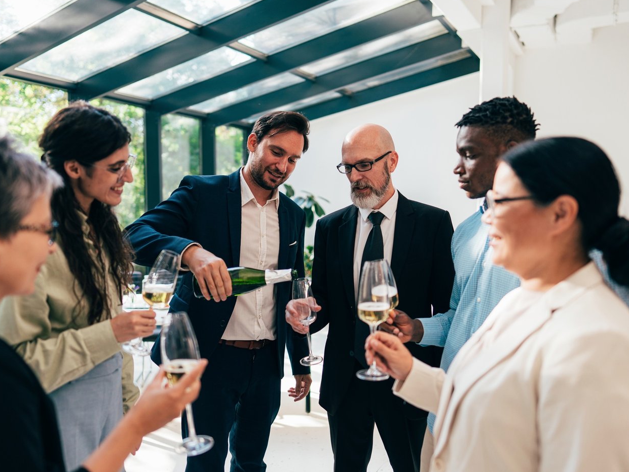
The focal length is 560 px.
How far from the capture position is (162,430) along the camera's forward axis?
4260mm

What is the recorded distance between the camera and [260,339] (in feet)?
7.88

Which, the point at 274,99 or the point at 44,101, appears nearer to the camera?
the point at 44,101

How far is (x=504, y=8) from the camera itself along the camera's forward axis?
17.4ft

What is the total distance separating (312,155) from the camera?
29.7 feet

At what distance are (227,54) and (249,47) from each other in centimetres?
27

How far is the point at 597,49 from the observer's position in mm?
6500

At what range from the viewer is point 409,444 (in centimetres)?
229

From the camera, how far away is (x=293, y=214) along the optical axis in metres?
2.59

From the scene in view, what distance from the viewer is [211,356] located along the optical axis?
91.2 inches

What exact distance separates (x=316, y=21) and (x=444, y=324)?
162 inches

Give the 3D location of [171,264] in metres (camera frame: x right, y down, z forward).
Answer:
(-0.42, 0.08, 1.62)

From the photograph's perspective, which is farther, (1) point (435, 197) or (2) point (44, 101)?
(1) point (435, 197)

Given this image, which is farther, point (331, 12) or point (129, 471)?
point (331, 12)

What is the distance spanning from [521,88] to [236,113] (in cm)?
358

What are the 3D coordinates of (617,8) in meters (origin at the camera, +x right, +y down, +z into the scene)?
(2.75, -2.07, 5.21)

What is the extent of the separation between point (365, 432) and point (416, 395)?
966 mm

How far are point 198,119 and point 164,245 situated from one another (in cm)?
585

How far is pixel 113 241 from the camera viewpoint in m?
1.74

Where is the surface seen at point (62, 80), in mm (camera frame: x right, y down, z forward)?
(-2364, -1451, 5238)

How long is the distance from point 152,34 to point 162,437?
3.31m

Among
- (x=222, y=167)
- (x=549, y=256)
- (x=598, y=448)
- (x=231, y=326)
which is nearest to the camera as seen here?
(x=598, y=448)

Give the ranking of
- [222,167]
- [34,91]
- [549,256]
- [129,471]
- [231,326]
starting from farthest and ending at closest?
[222,167]
[34,91]
[129,471]
[231,326]
[549,256]
